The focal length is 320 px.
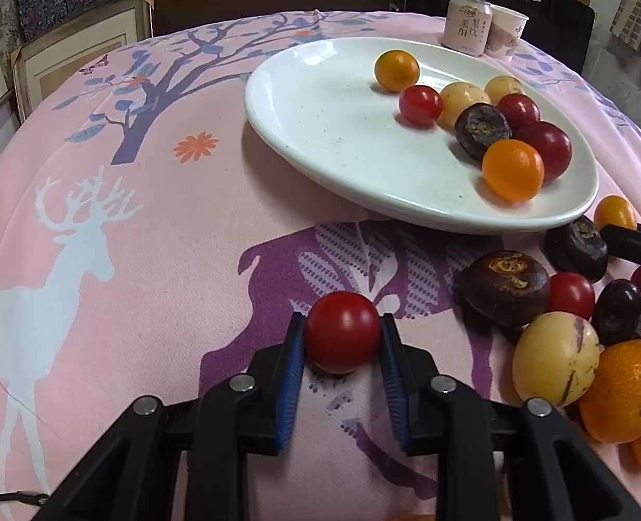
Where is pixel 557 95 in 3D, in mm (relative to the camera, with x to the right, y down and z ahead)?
(310, -216, 294)

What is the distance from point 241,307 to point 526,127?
0.199 metres

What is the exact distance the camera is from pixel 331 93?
0.759 feet

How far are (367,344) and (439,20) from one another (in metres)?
0.662

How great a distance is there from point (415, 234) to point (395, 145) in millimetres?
69

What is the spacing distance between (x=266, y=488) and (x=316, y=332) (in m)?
0.063

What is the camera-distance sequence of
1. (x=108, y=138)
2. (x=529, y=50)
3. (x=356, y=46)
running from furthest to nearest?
(x=529, y=50), (x=356, y=46), (x=108, y=138)

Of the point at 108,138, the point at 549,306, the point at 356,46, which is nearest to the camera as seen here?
the point at 549,306

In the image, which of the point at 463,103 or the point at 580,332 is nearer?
the point at 580,332

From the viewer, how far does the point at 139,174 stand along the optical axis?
18.9cm

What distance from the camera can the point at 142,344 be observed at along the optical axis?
12.4 centimetres

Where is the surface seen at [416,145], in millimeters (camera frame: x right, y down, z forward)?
(63, -76, 194)

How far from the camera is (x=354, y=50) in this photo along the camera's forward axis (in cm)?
25.6

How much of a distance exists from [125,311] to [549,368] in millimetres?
182

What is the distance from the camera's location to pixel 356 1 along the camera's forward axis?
0.840 metres

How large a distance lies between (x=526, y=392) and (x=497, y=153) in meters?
0.123

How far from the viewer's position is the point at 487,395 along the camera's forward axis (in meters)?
0.112

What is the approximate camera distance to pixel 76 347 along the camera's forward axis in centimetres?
11.8

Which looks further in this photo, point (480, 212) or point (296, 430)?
point (480, 212)

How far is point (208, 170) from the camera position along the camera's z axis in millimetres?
189

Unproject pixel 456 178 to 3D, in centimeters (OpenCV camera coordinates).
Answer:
(8.1, -4.9, 17.5)

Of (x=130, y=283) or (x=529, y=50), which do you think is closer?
(x=130, y=283)

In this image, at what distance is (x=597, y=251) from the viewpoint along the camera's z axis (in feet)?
0.424
